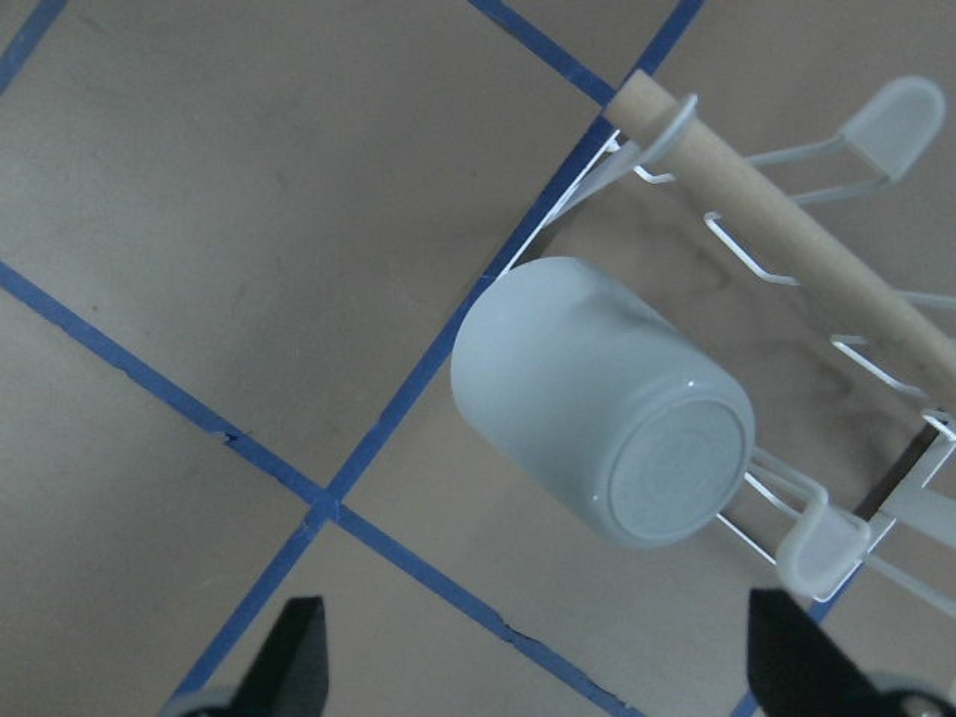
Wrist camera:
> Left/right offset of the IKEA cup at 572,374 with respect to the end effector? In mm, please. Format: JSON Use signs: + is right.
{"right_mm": 13}
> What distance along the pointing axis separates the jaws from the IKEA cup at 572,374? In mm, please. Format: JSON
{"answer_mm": 38}
